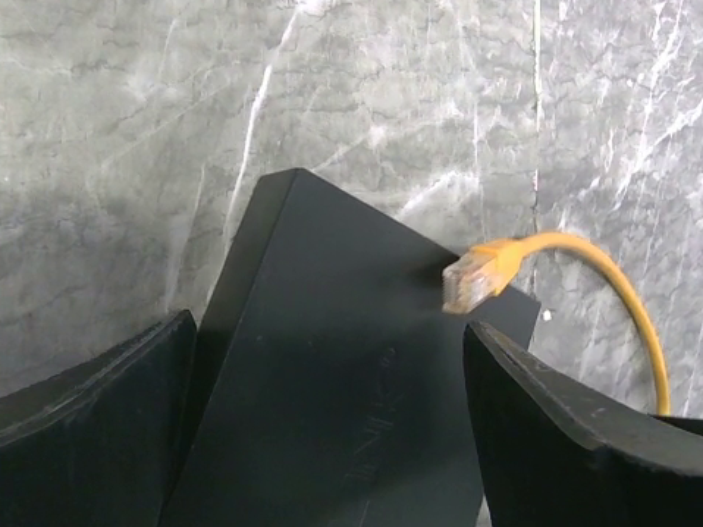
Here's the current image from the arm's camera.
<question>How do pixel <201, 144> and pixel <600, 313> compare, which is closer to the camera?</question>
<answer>pixel <201, 144></answer>
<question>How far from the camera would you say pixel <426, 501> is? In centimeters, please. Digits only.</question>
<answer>17.0</answer>
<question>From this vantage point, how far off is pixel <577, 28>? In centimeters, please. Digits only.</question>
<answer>24.5</answer>
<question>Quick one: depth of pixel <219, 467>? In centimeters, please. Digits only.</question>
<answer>13.2</answer>
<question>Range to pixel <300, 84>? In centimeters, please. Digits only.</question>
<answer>17.0</answer>
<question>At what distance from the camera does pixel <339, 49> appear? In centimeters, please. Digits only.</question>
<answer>17.7</answer>
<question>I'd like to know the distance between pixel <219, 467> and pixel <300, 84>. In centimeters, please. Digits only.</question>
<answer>10.8</answer>
